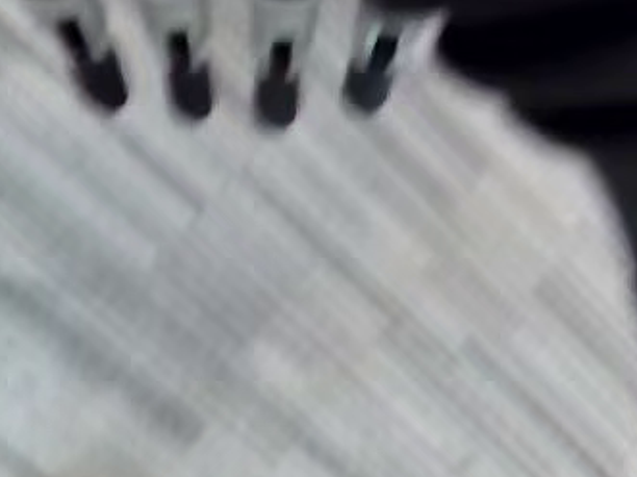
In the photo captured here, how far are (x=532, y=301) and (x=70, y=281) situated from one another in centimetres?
53.8

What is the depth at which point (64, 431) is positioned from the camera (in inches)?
20.43

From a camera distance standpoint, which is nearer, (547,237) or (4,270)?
(4,270)

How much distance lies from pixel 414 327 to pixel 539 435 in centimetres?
21.3

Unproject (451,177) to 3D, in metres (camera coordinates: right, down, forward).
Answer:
(0.157, -0.072, 0.712)

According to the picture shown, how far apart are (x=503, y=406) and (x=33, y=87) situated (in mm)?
621

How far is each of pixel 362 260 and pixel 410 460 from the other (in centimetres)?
22.7

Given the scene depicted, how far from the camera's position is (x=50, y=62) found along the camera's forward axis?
549 millimetres

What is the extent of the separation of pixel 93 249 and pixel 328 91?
0.310 meters

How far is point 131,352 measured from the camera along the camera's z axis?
548 mm

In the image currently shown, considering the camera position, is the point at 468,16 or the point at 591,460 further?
the point at 591,460

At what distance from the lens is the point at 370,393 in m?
0.639

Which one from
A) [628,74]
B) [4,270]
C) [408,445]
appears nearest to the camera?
[628,74]

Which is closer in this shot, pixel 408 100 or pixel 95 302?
pixel 95 302

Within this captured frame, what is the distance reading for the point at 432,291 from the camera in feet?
2.242

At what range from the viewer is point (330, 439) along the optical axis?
61.5 cm

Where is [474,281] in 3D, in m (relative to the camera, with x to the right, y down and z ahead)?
(0.183, 0.052, 0.708)

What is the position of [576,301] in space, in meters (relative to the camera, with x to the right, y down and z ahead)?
(0.324, 0.080, 0.766)

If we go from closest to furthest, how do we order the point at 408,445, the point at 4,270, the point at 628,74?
the point at 628,74 < the point at 4,270 < the point at 408,445

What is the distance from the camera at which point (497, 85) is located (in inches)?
4.08

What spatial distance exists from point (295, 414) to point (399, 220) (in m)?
0.247

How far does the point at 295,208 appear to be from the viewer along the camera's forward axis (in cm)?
62.8

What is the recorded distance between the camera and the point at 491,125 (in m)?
0.745
